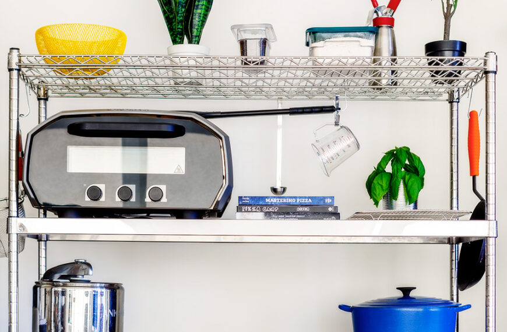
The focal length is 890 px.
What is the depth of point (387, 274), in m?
2.601
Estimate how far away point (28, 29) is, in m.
2.648
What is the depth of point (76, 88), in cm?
253.3
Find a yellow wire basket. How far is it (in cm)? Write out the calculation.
Pixel: (80, 46)
Edge pixels: (37, 44), (123, 49)
Size in the image = √((123 - 37)² + (49 - 44)²) = 86 px
True size ≈ 22.5 cm
Distance from the camera = focal length × true size / size in the image = 890 × 22.5 / 86 = 232.8 cm
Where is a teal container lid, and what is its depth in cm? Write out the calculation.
Pixel: (338, 31)
Edge pixels: (306, 33), (377, 28)
Size in the image = √((377 - 306)² + (33 - 28)²) = 71 px
True size ≈ 18.6 cm
Distance from the camera = focal length × true size / size in the image = 890 × 18.6 / 71 = 233.2 cm
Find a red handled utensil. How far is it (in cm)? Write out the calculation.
Pixel: (478, 247)
Edge pixels: (469, 287), (476, 112)
Size in the image = √((476 - 469)² + (287 - 112)²) = 175 px
True size ≈ 45.5 cm
Distance from the camera = focal length × true size / size in the image = 890 × 45.5 / 175 = 231.4 cm
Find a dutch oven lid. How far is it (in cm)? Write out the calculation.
Pixel: (407, 301)
Edge pixels: (354, 306), (458, 303)
Size in the image = √((458 - 354)² + (306 - 303)²) = 104 px
True size ≈ 26.8 cm
Distance from the camera = focal length × true size / size in the image = 890 × 26.8 / 104 = 229.3 cm
